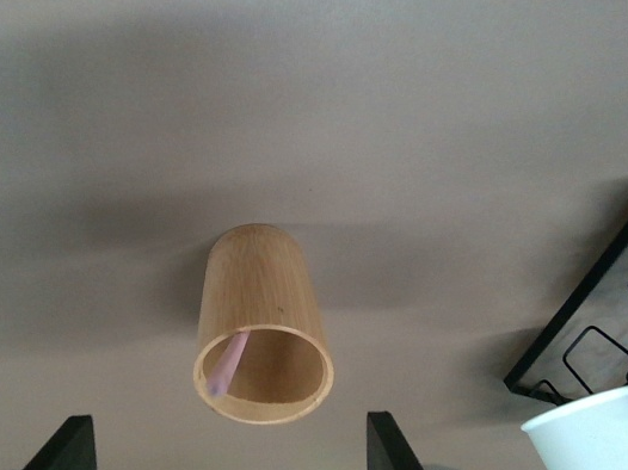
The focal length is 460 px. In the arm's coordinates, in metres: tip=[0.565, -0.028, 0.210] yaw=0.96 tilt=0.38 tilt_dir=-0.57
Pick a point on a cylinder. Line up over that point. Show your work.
Cylinder: pixel (258, 290)
Going straight down, the gripper lands at: (240, 197)
Offset right in the picture ≈ 0.011 m
Offset up in the picture ≈ -0.030 m
Picture right, in the arm's axes = (cos(yaw), sin(yaw)) = (cos(0.96), sin(0.96)) = (0.574, 0.819)
Picture up, in the arm's axes = (-sin(yaw), cos(yaw)) = (-0.819, 0.574)
Move = offset right * picture right + offset up * picture up = 0.011 * (0.574, 0.819) + (-0.030) * (-0.819, 0.574) = (0.031, -0.008) m
Target = tip + move = (0.565, -0.028) + (0.031, -0.008) = (0.596, -0.036) m
Distance to move = sqrt(0.031^2 + (-0.008)^2) = 0.032 m
Lined up already (within 0.02 m)? 0.032 >= 0.02, so no
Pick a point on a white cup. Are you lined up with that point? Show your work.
White cup: pixel (588, 439)
Going straight down, the gripper lands at: (240, 197)
Offset right in the picture ≈ 0.245 m
Offset up in the picture ≈ -0.147 m
Picture right, in the arm's axes = (cos(yaw), sin(yaw)) = (cos(0.96), sin(0.96)) = (0.574, 0.819)
Picture up, in the arm's axes = (-sin(yaw), cos(yaw)) = (-0.819, 0.574)
Move = offset right * picture right + offset up * picture up = 0.245 * (0.574, 0.819) + (-0.147) * (-0.819, 0.574) = (0.261, 0.116) m
Target = tip + move = (0.565, -0.028) + (0.261, 0.116) = (0.826, 0.088) m
Distance to move = sqrt(0.261^2 + 0.116^2) = 0.286 m
Lined up (within 0.02 m)? 0.286 >= 0.02, so no
